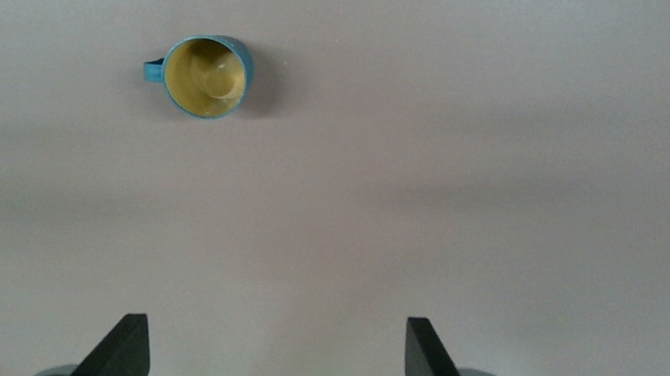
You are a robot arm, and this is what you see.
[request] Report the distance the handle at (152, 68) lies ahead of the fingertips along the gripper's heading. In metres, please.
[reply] 0.288 m along the approach axis.
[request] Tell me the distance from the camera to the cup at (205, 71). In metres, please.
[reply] Around 0.517 m.
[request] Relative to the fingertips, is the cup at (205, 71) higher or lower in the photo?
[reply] The cup at (205, 71) is higher in the photo.
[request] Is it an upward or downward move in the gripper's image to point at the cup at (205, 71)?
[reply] Should be up.
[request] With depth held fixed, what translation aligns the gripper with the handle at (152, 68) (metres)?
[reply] 0.143 m left and 0.125 m up, roughly.
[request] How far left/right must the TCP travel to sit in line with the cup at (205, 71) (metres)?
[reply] 0.109 m left, approximately.
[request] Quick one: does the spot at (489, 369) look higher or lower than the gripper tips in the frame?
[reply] The spot at (489, 369) is lower in the frame.
